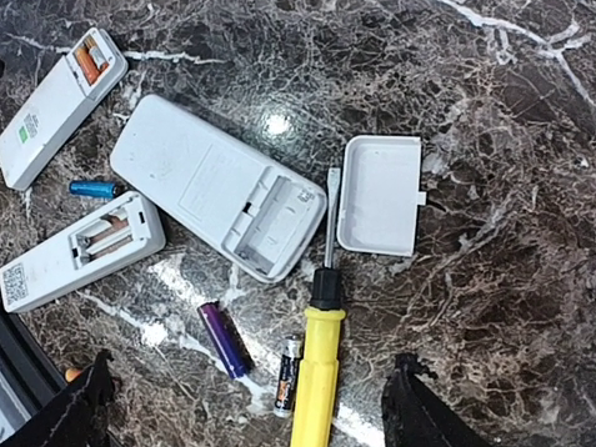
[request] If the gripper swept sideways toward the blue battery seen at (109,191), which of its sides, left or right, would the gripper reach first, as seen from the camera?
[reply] right
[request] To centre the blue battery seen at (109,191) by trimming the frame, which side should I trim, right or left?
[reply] right
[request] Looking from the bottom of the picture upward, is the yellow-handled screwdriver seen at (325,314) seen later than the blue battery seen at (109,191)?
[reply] no
